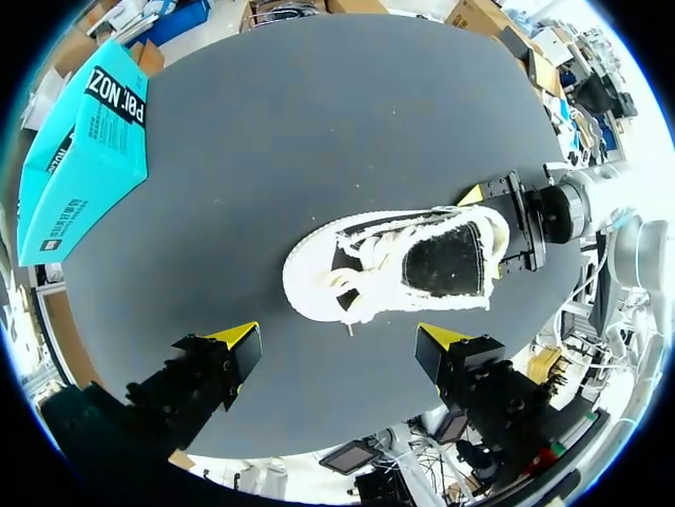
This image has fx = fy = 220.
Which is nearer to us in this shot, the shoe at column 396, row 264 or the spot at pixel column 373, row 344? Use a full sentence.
Of the shoe at column 396, row 264 and the spot at pixel column 373, row 344, the camera is closer to the shoe at column 396, row 264.

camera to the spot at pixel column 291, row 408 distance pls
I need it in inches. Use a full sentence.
Relative to the camera, the spot at pixel column 291, row 408 sits at a depth of 9.5 in.

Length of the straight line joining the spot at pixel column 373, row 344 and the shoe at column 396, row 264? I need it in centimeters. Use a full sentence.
The Euclidean distance from the spot at pixel column 373, row 344 to the shoe at column 396, row 264 measures 13.9 cm.

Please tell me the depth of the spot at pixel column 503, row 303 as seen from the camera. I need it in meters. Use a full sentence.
From the lens, the spot at pixel column 503, row 303 is about 0.274 m away.

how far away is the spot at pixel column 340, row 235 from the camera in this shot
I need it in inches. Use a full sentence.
The distance from the camera to the spot at pixel column 340, row 235 is 7.5 in.

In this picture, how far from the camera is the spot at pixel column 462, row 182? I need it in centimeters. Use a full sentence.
Along the camera's viewing axis, the spot at pixel column 462, row 182 is 25.4 cm out.

